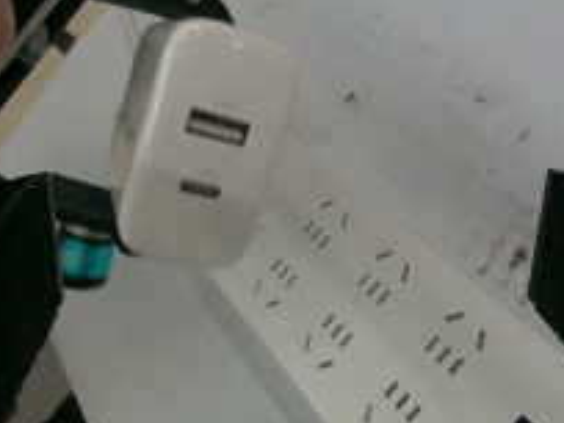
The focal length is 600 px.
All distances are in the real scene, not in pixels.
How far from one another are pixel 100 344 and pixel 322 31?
0.251 metres

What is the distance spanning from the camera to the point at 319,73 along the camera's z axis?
378mm

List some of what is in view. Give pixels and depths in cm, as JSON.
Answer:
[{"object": "power strip", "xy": [380, 371], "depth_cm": 26.2}]

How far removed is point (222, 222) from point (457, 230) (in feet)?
0.662

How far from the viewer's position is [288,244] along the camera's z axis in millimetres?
308

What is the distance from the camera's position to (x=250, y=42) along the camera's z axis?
4.29 inches

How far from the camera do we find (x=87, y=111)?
50.2 centimetres

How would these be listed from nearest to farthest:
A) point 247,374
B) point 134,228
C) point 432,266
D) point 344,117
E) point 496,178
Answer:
point 134,228 → point 432,266 → point 496,178 → point 247,374 → point 344,117

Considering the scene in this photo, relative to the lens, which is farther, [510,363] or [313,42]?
[313,42]

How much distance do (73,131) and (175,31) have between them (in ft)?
1.411

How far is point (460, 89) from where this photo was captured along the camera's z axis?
0.322 meters

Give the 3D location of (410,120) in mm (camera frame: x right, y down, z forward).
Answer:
(69, -50, 331)

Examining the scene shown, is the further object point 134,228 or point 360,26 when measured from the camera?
point 360,26

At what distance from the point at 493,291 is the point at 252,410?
0.134 m

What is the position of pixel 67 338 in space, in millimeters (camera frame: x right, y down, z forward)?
(-149, 88, 412)

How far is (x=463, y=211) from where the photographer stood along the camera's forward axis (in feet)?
0.977

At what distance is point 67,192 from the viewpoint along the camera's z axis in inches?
5.67

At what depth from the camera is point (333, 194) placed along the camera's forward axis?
0.305 m
